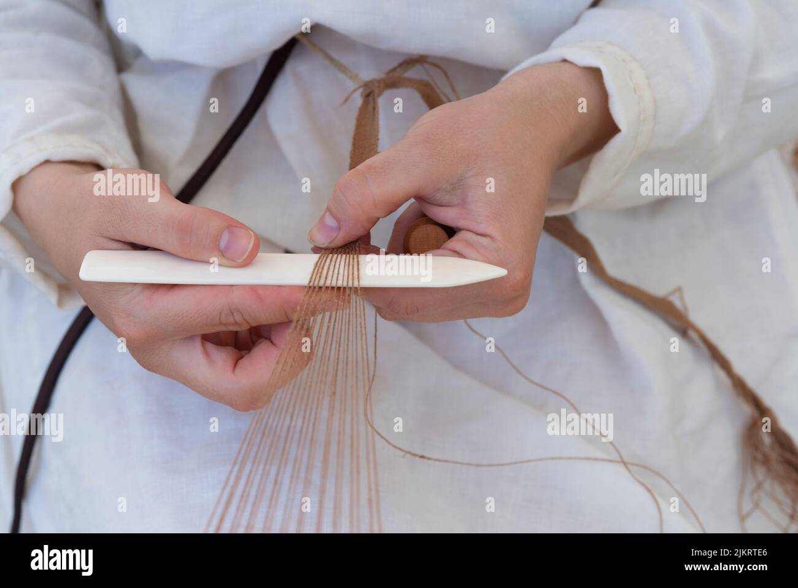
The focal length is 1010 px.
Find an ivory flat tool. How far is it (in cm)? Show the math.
Pixel: (284, 269)
Edges: (83, 269), (504, 273)
Size in the image = sqrt((504 - 83)^2 + (273 - 269)^2) = 421 px
True size: about 18.3 cm
Depth = focal length * true size / size in the image = 1010 * 18.3 / 421 = 43.9 cm
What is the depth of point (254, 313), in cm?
45.2
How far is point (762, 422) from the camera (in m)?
0.571
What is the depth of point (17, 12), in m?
0.546
